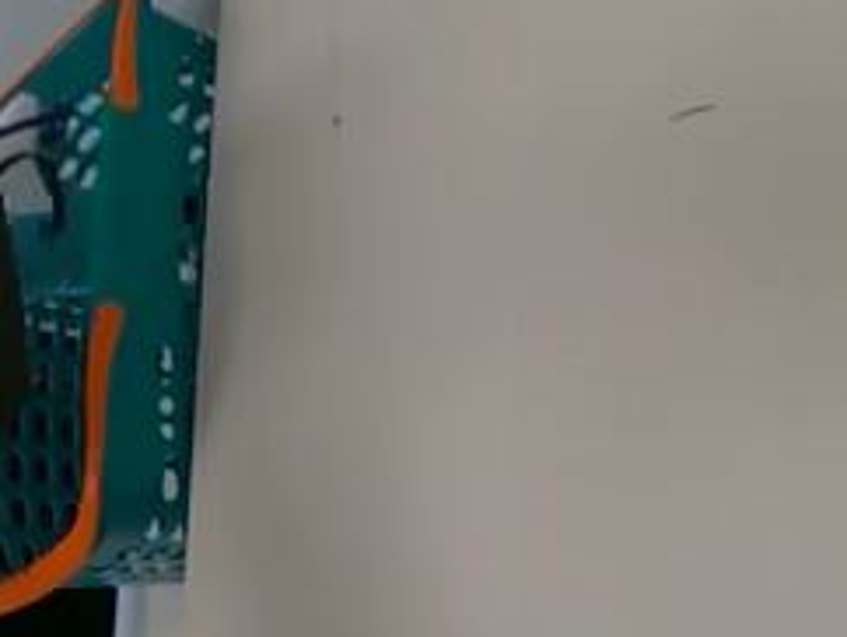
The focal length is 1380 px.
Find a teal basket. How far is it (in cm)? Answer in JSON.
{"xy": [85, 495], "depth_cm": 73.4}
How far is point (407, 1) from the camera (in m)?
0.72
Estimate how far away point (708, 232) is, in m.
0.53
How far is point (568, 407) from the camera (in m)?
0.56
